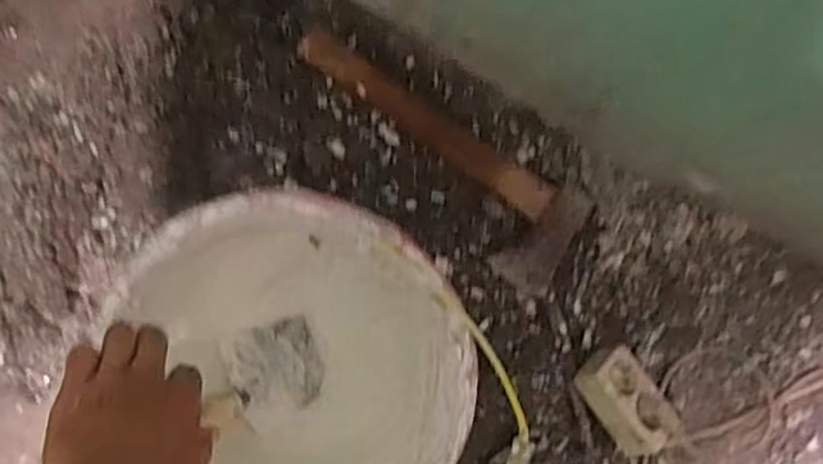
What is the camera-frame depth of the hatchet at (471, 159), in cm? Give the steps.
Opposite edges: (297, 52), (581, 229)
Physical size parallel to the image plane ~ 34.0 cm
Apparent size = sqrt((581 - 297)**2 + (229 - 52)**2) = 335 px
Focal length ~ 760 px
Distance = focal length * physical size / apparent size = 760 * 34.0 / 335 = 77.1 cm
